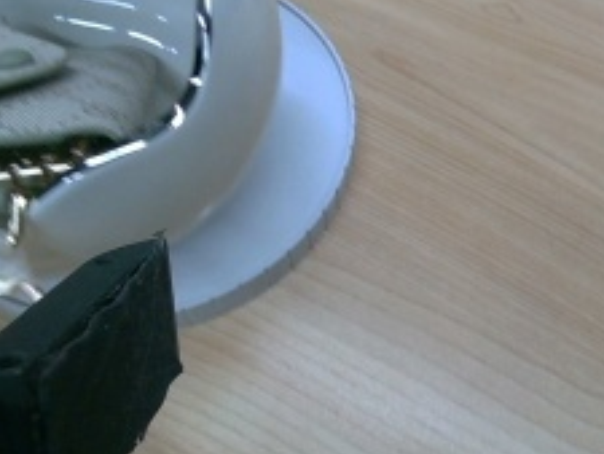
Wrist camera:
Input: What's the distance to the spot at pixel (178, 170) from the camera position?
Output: Depth: 14.6 cm.
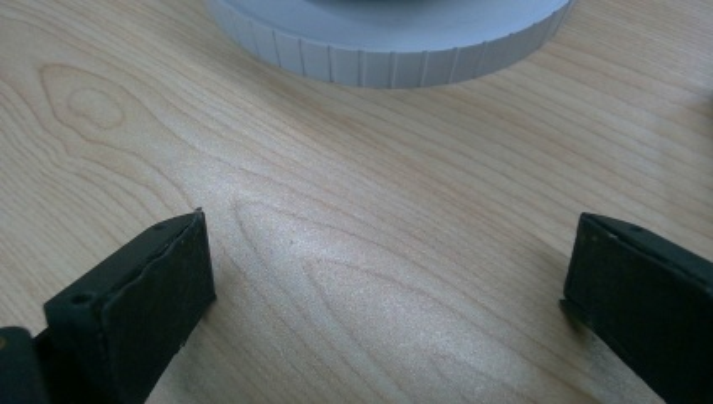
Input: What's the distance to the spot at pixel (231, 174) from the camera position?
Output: Depth: 11.2 cm.
